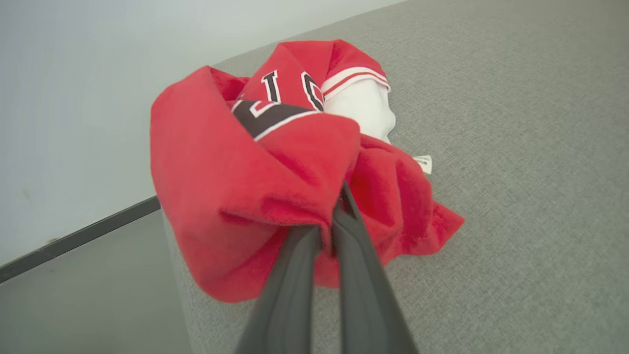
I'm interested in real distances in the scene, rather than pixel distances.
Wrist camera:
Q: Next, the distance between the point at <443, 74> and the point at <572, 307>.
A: The direct distance between the point at <443, 74> and the point at <572, 307> works out to 0.234 m.
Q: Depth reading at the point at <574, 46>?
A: The point at <574, 46> is at a depth of 0.287 m.
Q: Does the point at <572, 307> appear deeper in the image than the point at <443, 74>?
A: no
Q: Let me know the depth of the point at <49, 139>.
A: From the viewpoint of this photo, the point at <49, 139> is 0.391 m away.
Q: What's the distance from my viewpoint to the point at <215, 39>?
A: The camera is separated from the point at <215, 39> by 0.391 m.
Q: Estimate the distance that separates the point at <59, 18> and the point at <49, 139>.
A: In the real scene, the point at <59, 18> and the point at <49, 139> are separated by 0.214 m, point to point.
